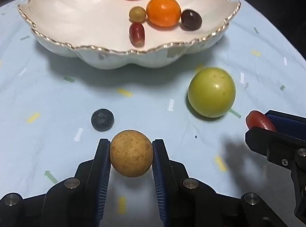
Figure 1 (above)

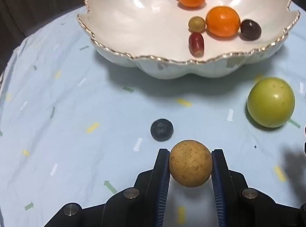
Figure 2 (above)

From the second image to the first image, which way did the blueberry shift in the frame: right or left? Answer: left
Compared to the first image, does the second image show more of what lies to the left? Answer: yes
